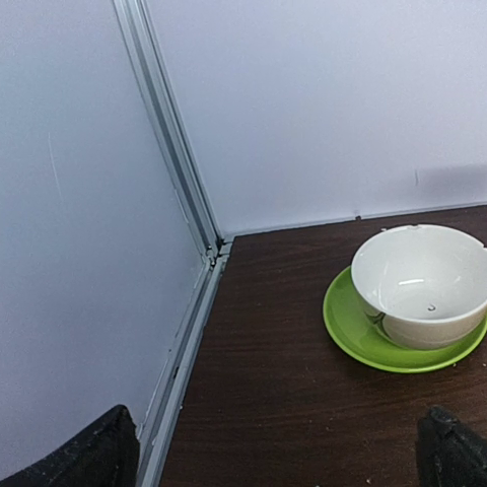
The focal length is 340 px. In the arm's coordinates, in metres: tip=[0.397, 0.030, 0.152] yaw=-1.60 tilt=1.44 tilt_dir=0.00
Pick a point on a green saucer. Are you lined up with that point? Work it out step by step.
Green saucer: pixel (351, 329)
Spot straight below the gripper: below the picture
Error right in the picture: about 0.038 m
Error up in the picture: about 0.157 m
Picture right, in the arm's axes = (cos(yaw), sin(yaw)) = (cos(-1.60), sin(-1.60)) = (-0.029, -1.000)
Picture up, in the arm's axes = (-sin(yaw), cos(yaw)) = (1.000, -0.029)
Move = error right * picture right + error up * picture up = 0.038 * (-0.029, -1.000) + 0.157 * (1.000, -0.029) = (0.156, -0.043) m
New position = tip + move = (0.397, 0.030) + (0.156, -0.043) = (0.553, -0.013) m
Distance to move = sqrt(0.156^2 + (-0.043)^2) = 0.162 m
Lined up (within 0.02 m)? 0.162 >= 0.02, so no
